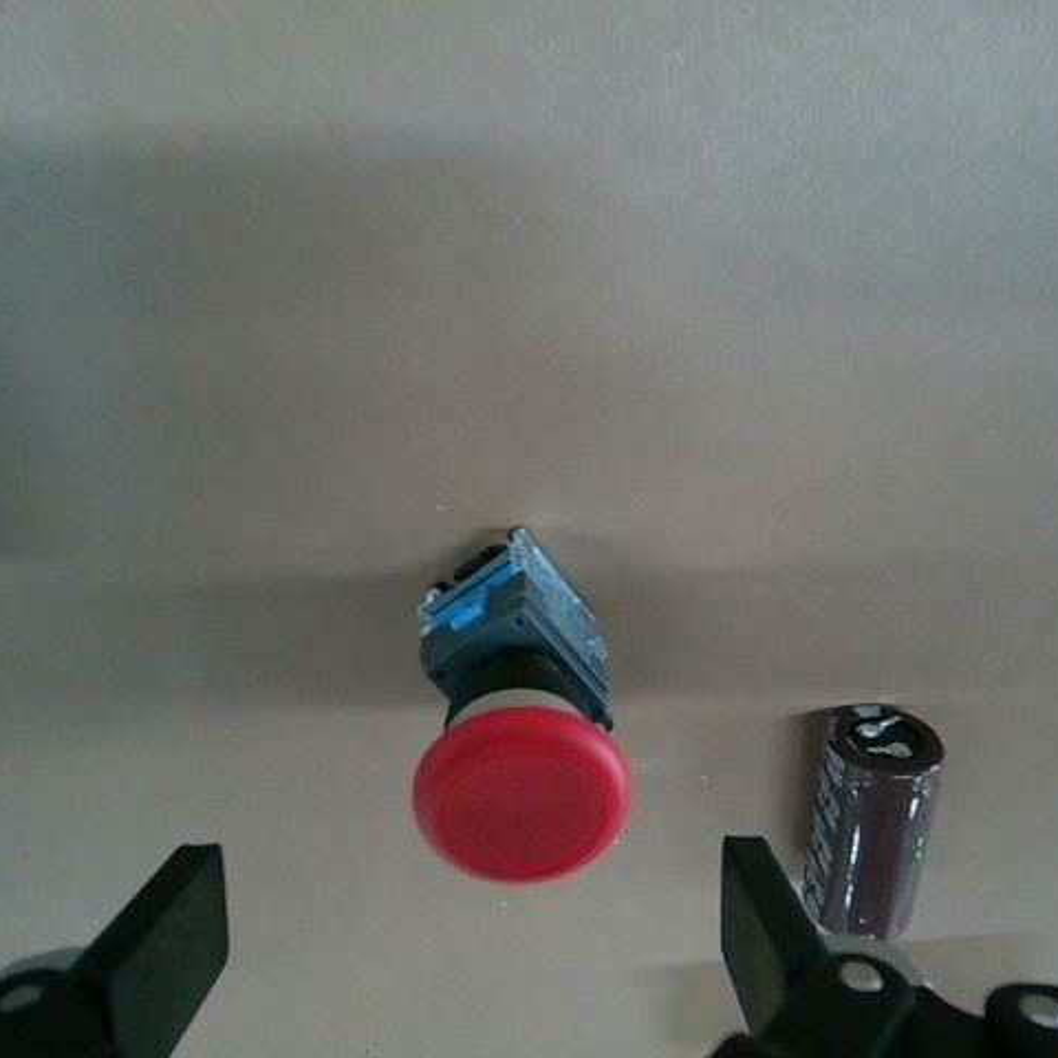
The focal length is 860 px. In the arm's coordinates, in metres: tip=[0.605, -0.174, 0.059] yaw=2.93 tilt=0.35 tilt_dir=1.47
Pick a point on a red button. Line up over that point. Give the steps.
Red button: pixel (521, 794)
Where the gripper would land: (477, 861)
Error right in the image: about 0.008 m
Error up in the image: about 0.024 m
Image right, in the arm's axes = (cos(yaw), sin(yaw)) = (cos(2.93), sin(2.93)) = (-0.978, 0.210)
Image up, in the arm's axes = (-sin(yaw), cos(yaw)) = (-0.210, -0.978)
Move = error right * image right + error up * image up = 0.008 * (-0.978, 0.210) + 0.024 * (-0.210, -0.978) = (-0.013, -0.022) m
New position = tip + move = (0.605, -0.174) + (-0.013, -0.022) = (0.592, -0.196) m
Distance to move = sqrt((-0.013)^2 + (-0.022)^2) = 0.026 m
Lined up before the move (within 0.02 m)? 0.026 >= 0.02, so no
